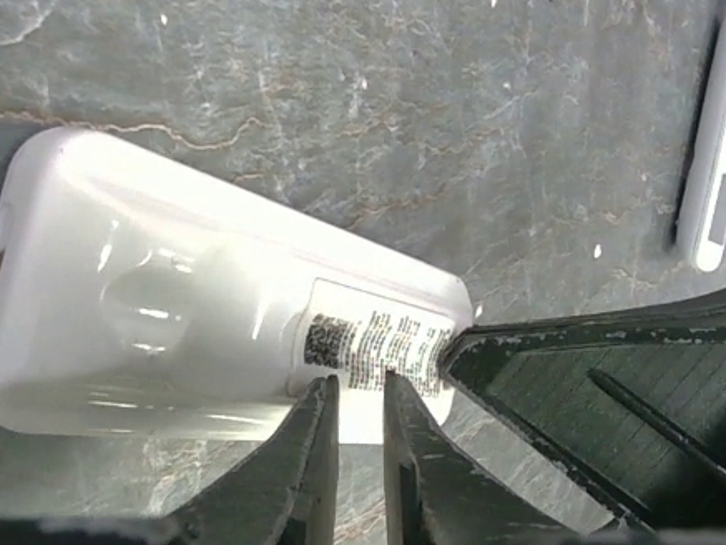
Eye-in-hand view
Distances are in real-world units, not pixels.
line length the spot at [725, 153] to the spot at [379, 311] = 11.4 inches.
camera depth of the spot at [562, 49] = 10.0 inches.
the spot at [245, 218] depth (from camera) = 5.3 inches.
further back: the spot at [683, 35] or the spot at [379, 311] = The spot at [683, 35].
the spot at [695, 132] z-depth = 15.4 inches.
sensor-to-spot at [725, 153] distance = 14.7 inches.
